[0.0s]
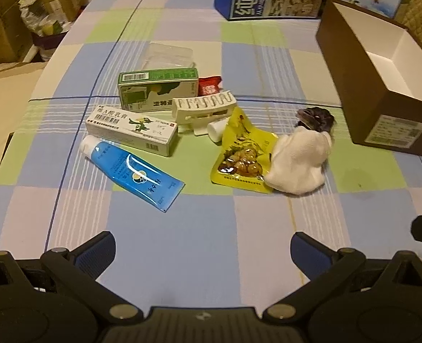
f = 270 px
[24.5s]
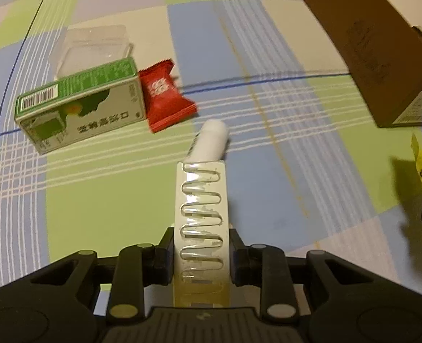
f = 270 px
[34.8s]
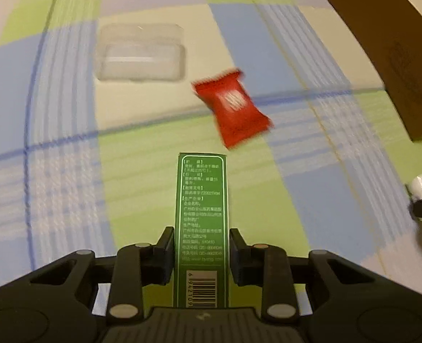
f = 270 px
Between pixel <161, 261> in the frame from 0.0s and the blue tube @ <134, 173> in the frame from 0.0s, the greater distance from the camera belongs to the blue tube @ <134, 173> in the frame from 0.0s.
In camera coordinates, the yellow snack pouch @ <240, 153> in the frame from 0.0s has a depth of 34.4 cm.
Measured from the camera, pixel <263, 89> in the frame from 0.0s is 44.2 cm away.
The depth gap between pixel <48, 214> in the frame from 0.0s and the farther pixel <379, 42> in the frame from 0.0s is 25.5 cm.
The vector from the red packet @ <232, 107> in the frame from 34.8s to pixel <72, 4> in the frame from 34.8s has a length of 28.0 cm.
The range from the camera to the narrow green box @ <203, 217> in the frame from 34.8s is 13.5 cm.
